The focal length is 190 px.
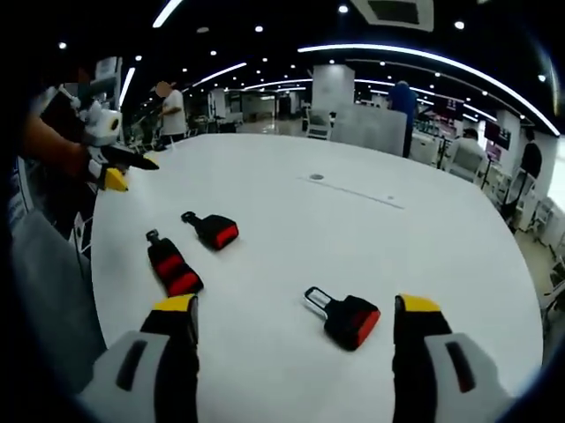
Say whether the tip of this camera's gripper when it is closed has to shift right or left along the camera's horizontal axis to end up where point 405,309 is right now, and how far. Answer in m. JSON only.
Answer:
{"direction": "right", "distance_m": 0.060}

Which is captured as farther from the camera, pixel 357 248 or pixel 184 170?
pixel 184 170

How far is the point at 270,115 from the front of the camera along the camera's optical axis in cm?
562.6

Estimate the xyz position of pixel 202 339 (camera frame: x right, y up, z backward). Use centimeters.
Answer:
(-9.4, -13.5, -15.3)

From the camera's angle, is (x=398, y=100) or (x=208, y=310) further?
(x=398, y=100)

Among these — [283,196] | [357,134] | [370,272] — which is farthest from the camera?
[357,134]

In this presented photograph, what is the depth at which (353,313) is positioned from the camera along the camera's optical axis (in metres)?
0.159

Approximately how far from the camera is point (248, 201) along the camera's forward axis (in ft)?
1.337

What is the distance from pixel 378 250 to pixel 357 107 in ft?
3.431

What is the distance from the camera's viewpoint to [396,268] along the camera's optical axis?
0.774ft

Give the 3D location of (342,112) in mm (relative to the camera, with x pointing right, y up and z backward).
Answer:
(338, 662, -1022)

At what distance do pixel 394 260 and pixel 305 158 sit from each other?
0.552 metres

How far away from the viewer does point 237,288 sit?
0.713 feet

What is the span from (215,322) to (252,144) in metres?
0.934

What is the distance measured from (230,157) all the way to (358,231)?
639mm

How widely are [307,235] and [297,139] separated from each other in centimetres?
91.8

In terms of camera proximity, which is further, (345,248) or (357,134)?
(357,134)

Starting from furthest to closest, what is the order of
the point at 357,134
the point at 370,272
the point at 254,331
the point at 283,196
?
the point at 357,134 > the point at 283,196 > the point at 370,272 > the point at 254,331

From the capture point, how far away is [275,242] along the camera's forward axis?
0.957 feet

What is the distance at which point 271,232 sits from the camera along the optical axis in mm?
315

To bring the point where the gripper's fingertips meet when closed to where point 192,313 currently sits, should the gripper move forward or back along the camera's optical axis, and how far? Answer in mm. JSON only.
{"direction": "back", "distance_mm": 39}

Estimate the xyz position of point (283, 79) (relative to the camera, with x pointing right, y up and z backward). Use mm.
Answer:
(-177, 4569, -5014)

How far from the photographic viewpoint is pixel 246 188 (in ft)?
1.545

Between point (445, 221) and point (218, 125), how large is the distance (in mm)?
5923

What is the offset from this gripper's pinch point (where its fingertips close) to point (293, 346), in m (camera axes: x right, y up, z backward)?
(0.000, -0.071, -0.029)

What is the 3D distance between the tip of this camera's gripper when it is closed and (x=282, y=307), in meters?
0.083

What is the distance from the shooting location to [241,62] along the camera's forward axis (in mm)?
4094
